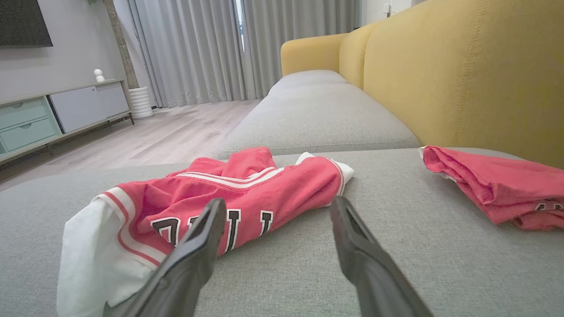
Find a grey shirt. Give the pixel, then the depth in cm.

not visible

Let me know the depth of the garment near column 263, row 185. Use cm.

roughly 27.9 centimetres

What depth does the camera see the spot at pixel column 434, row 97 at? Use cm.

roughly 66.5 centimetres

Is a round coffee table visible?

nope

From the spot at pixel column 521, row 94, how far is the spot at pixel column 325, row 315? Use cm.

roughly 63.4 centimetres

